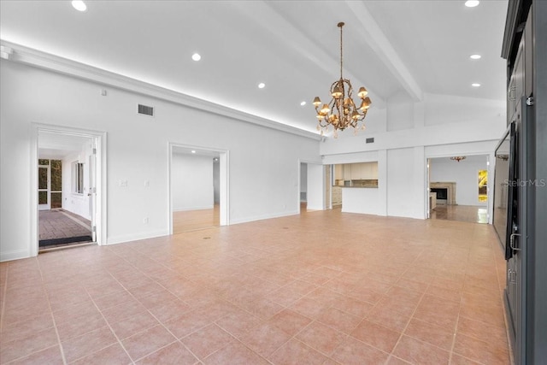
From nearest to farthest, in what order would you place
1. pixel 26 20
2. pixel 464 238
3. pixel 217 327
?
pixel 217 327
pixel 26 20
pixel 464 238

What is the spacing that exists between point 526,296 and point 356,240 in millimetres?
3753

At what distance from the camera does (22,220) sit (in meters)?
3.93

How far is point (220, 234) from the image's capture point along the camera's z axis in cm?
566

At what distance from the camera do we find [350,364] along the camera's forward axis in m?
1.64

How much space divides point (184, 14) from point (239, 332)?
418 cm

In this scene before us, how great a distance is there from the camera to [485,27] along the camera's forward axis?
11.8 ft

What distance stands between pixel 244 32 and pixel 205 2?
35.3 inches

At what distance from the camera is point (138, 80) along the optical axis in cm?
493

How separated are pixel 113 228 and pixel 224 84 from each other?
12.4ft

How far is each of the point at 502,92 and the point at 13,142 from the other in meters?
9.92

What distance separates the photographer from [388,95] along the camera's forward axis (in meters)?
8.15

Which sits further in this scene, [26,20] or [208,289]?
[26,20]

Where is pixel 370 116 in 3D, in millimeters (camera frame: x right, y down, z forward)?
(3508, -2380, 9141)

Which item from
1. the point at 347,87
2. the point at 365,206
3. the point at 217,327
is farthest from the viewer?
the point at 365,206

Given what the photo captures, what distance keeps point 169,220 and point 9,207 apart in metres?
2.50

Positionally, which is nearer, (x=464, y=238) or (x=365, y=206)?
(x=464, y=238)

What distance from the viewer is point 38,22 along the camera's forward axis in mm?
3469

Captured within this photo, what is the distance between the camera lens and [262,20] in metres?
3.78

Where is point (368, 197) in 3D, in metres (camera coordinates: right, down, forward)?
(3.46, 0.56, 9.17)

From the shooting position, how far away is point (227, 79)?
5.62m

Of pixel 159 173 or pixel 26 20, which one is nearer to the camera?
pixel 26 20

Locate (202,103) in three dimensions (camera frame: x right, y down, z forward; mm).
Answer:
(-1702, -1875, 6027)
